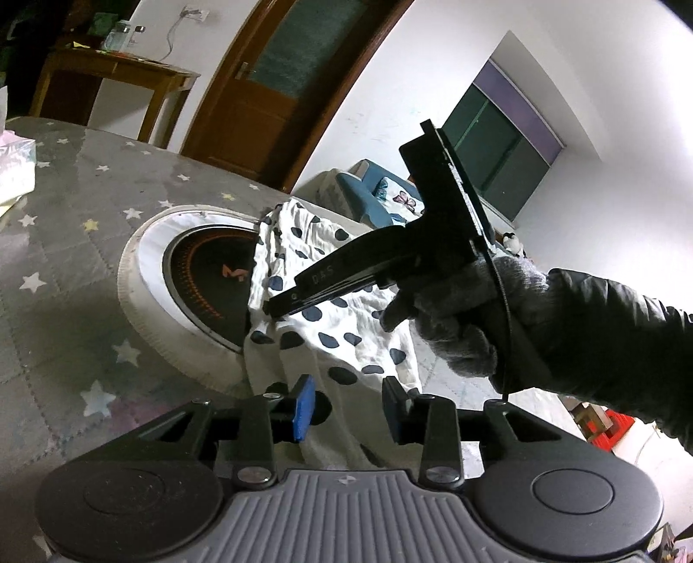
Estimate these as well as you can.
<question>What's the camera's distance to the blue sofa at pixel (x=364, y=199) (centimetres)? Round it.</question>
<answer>Maybe 167 centimetres.</answer>
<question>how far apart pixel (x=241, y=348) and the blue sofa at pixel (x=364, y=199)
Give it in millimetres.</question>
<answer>That's roughly 1555 millimetres.</answer>
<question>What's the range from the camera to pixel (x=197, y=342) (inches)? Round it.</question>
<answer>It's 9 inches away.</answer>
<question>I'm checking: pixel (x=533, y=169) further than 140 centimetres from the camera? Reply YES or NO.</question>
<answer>YES</answer>
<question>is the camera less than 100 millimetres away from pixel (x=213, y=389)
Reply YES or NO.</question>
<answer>NO</answer>
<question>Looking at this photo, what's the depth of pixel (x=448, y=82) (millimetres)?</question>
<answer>Looks like 1911 millimetres.</answer>
